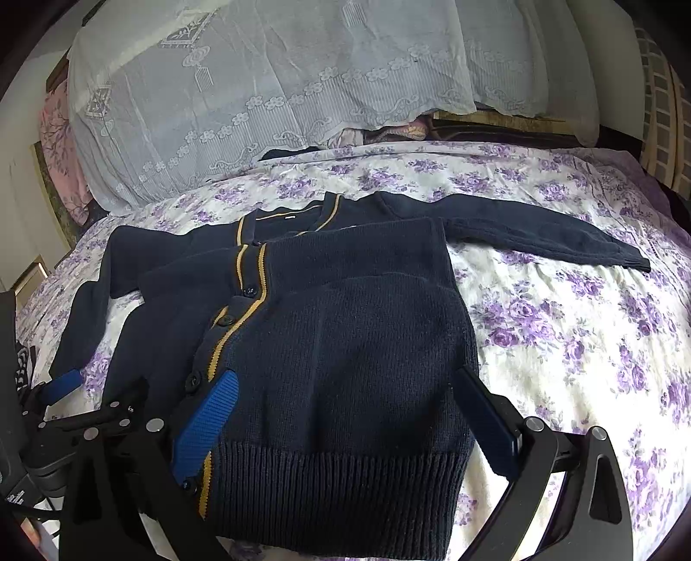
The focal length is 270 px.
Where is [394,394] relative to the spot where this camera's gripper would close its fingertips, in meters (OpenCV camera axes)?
(0.024, 0.018, 0.005)

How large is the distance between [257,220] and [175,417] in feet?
1.183

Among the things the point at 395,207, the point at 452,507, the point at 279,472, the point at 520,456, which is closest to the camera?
the point at 520,456

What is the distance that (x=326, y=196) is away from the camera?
0.379m

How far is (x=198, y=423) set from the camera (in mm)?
73

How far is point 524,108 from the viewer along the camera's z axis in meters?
0.427

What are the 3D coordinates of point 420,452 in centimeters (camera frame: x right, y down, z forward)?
(3.5, 7.5, 10.7)

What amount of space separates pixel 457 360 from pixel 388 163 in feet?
1.312

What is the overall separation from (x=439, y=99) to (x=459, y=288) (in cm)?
53.9

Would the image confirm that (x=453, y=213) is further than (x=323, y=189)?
No

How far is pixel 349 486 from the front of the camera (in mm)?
99

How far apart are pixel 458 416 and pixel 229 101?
0.839 metres

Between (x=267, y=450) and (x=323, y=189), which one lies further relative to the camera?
(x=323, y=189)

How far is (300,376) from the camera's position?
14.7 centimetres

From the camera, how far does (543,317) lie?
0.524 feet

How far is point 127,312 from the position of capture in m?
0.253

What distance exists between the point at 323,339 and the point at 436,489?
0.112m

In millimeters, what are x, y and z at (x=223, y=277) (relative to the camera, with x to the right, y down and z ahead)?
(-122, -16, 242)

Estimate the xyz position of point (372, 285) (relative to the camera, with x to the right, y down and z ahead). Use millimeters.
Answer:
(20, -6, 202)

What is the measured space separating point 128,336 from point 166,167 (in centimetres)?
75.7

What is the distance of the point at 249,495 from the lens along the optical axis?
0.096 metres

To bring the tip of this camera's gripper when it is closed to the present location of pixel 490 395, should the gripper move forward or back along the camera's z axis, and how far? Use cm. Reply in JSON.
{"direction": "back", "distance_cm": 4.7}

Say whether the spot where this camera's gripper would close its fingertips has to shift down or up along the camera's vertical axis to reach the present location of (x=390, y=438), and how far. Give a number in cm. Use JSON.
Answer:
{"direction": "down", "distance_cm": 3.4}

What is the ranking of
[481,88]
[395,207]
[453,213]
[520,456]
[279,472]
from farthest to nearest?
[481,88] > [395,207] > [453,213] > [279,472] > [520,456]

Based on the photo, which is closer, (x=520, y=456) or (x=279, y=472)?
(x=520, y=456)

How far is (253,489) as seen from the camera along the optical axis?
0.098 metres

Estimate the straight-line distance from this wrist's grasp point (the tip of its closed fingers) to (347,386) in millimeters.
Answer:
20
